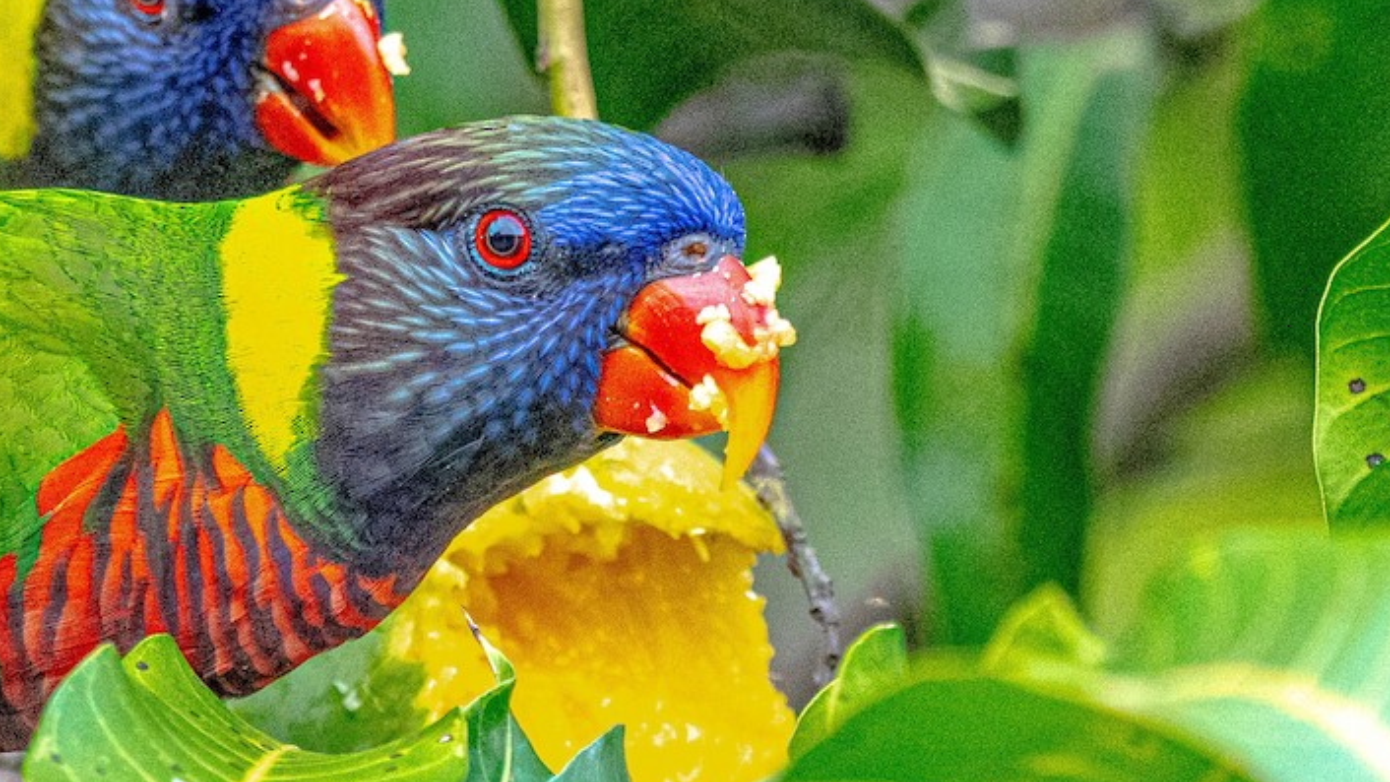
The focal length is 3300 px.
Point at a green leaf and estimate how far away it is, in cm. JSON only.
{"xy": [1012, 331], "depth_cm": 40.6}
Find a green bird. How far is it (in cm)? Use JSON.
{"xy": [85, 44], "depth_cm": 39.7}
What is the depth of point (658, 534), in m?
0.328
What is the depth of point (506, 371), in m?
0.318
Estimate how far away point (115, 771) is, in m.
0.251
